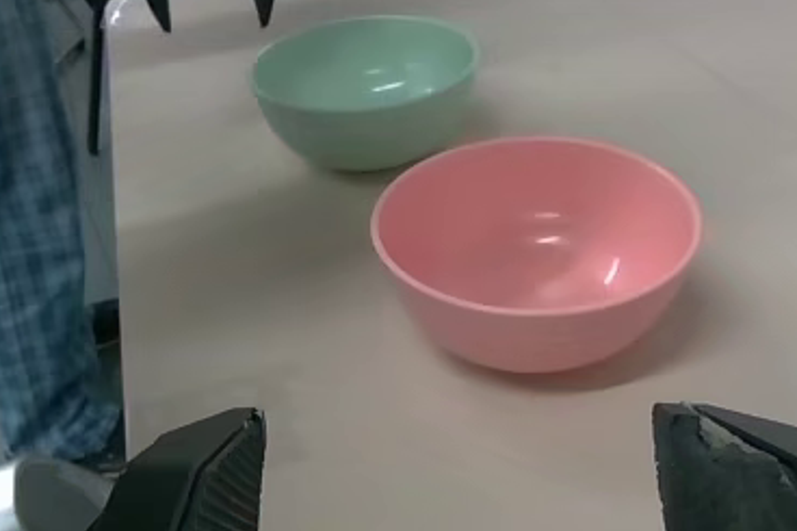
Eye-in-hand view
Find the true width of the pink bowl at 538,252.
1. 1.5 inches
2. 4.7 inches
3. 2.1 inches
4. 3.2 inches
2

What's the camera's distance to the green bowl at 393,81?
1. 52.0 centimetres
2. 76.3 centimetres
1

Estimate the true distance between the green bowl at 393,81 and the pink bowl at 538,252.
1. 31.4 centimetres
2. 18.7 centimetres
2

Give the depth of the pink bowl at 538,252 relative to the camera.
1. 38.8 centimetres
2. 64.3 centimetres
1

